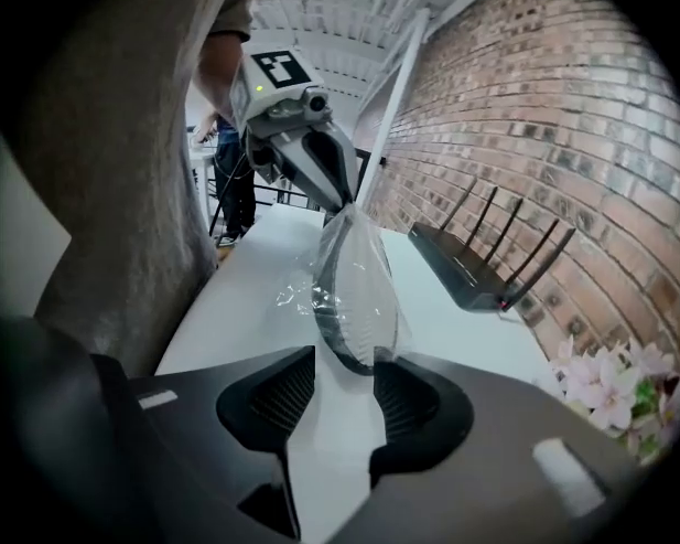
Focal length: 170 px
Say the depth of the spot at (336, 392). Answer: about 118 mm
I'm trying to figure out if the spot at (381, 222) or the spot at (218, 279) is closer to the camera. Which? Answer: the spot at (218, 279)
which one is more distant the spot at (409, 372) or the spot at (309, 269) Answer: the spot at (309, 269)
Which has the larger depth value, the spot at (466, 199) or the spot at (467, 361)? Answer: the spot at (466, 199)
